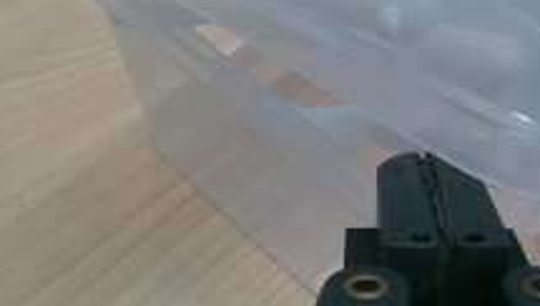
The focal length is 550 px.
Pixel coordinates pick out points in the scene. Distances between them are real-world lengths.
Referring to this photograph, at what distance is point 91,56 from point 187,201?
3.71 inches

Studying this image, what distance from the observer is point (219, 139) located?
0.654 feet

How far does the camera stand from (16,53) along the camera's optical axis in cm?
27.9

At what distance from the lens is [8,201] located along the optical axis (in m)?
0.23

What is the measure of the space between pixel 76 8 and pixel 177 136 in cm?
11.6

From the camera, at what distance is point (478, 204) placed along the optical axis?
86mm

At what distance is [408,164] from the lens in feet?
0.36

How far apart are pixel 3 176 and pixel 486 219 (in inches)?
8.34

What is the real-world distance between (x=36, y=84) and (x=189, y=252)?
111 mm

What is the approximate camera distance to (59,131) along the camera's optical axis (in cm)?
25.4

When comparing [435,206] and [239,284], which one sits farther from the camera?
[239,284]

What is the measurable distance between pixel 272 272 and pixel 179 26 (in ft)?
0.35

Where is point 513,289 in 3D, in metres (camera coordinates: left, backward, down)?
(-0.032, -0.067, 0.018)

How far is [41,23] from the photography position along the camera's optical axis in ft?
0.95

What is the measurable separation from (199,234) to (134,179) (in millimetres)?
38

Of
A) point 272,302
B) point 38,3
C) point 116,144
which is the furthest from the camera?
point 38,3

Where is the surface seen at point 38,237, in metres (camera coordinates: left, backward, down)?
(0.087, -0.226, 0.033)

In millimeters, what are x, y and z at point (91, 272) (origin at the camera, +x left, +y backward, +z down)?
(65, -218, 45)

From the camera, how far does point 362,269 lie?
3.00 inches

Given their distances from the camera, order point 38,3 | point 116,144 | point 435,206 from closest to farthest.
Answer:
point 435,206 < point 116,144 < point 38,3

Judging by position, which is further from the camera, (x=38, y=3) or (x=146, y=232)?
(x=38, y=3)

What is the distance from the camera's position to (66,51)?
28.0 centimetres

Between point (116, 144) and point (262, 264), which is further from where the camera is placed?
point (116, 144)
